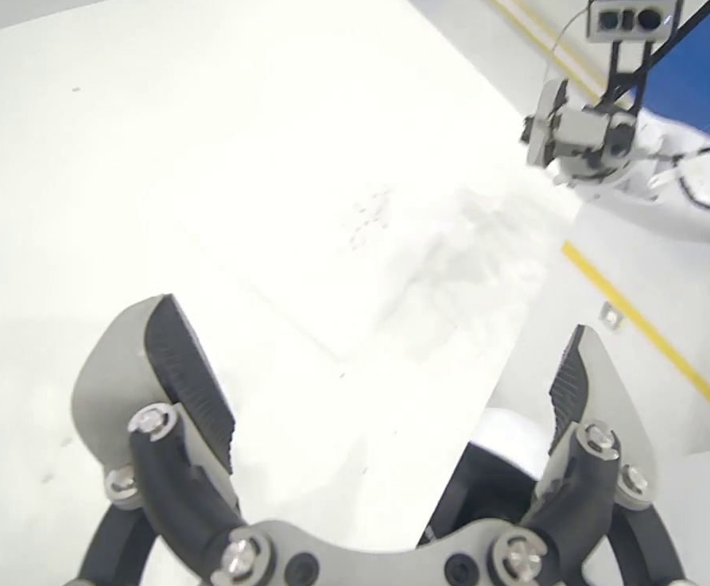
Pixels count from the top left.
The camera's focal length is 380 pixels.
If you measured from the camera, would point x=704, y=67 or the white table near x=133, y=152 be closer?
white table near x=133, y=152
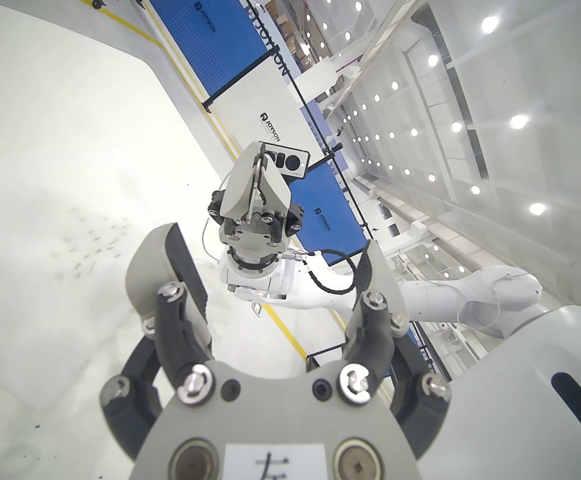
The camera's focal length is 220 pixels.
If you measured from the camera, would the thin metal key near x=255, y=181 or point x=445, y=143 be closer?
thin metal key near x=255, y=181
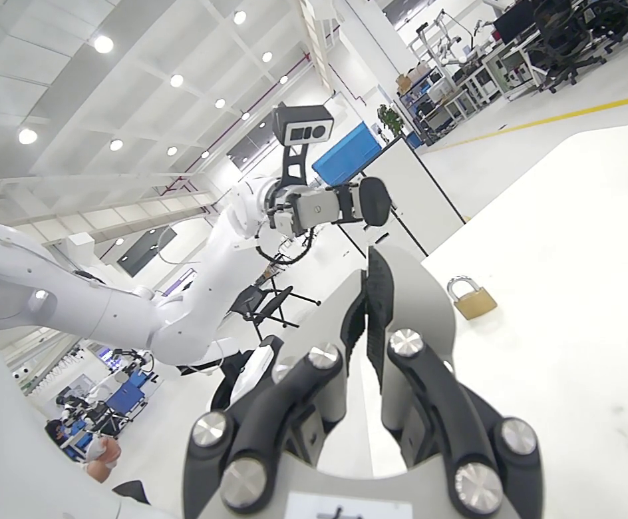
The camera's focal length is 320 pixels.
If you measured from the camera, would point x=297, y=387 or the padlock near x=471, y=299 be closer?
point x=297, y=387
